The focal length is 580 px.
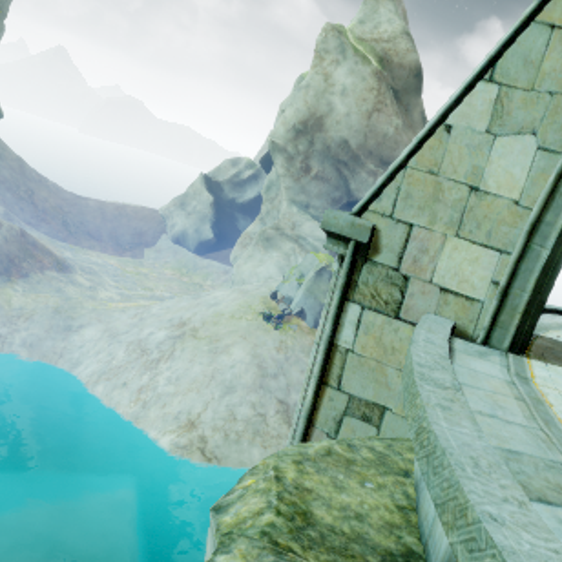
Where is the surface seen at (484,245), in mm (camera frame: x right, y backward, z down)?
(1664, -4642, -286)

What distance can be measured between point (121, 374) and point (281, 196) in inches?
796

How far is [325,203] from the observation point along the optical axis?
49889 millimetres

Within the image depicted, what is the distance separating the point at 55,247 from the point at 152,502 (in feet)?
118

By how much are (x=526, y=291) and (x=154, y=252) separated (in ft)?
209

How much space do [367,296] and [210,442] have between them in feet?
95.3

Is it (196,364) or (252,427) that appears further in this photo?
(196,364)

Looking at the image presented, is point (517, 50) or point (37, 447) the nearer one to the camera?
point (517, 50)

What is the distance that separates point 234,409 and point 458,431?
32495 mm

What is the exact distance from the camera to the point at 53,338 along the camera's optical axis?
1636 inches

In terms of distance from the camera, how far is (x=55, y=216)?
6503 centimetres

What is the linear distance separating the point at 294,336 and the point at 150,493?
1338cm

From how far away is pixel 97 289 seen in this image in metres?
50.4

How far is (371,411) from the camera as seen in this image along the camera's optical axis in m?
5.16

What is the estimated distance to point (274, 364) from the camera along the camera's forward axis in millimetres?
36234

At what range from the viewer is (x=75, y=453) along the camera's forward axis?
33.8 metres

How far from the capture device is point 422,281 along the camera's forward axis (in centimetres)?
490

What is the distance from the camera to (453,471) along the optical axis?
189cm

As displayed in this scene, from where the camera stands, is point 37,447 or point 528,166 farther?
point 37,447

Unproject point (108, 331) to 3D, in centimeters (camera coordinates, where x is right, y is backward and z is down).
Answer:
(-1105, -4149, 367)

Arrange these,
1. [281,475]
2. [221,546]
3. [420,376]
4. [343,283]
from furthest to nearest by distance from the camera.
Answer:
[343,283]
[281,475]
[420,376]
[221,546]

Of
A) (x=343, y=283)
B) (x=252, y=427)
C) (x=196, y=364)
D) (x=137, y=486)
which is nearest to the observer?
(x=343, y=283)

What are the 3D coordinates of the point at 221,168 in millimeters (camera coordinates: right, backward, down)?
(-5957, -70848, -11996)
